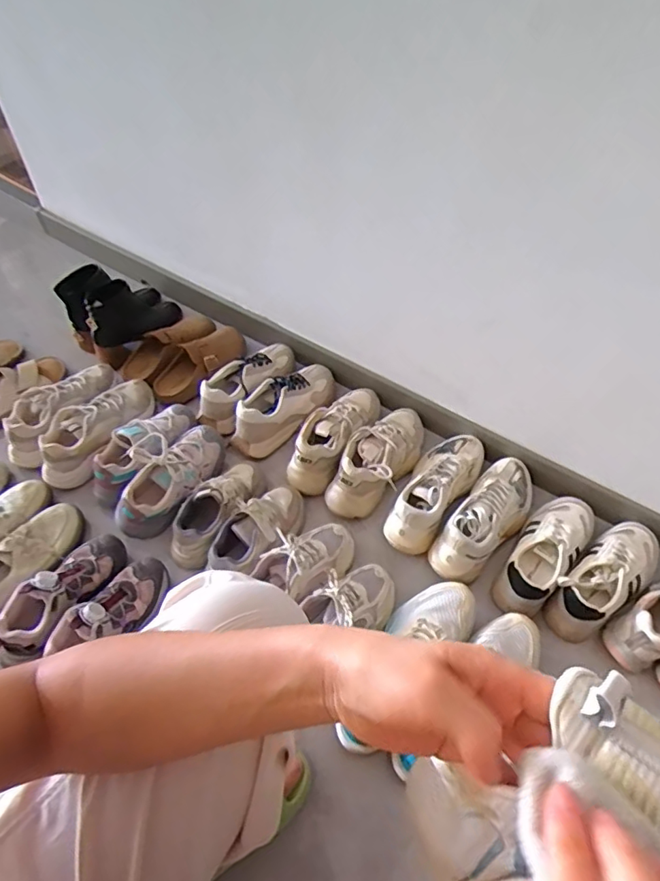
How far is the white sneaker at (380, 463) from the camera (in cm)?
95.3
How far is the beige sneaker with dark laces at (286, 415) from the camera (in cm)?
102.9
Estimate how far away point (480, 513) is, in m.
0.836
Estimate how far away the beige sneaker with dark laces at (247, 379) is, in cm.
106.4
